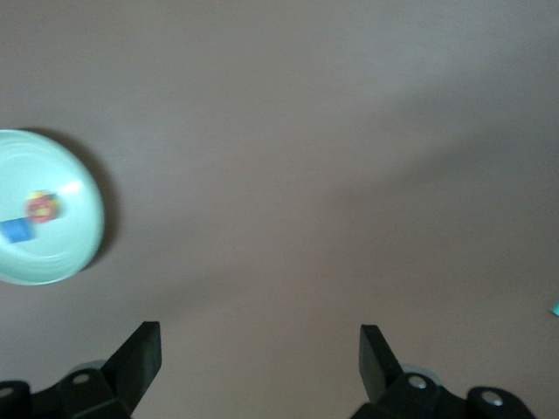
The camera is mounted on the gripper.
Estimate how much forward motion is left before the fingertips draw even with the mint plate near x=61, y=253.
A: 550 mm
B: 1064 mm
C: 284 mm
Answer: C: 284 mm
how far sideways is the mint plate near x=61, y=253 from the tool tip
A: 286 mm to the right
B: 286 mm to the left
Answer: B: 286 mm to the left
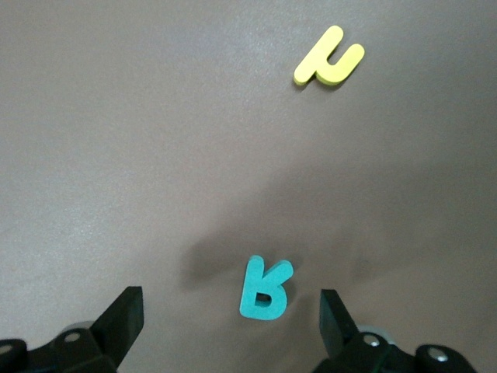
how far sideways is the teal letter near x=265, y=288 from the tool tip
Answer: 18 mm to the right
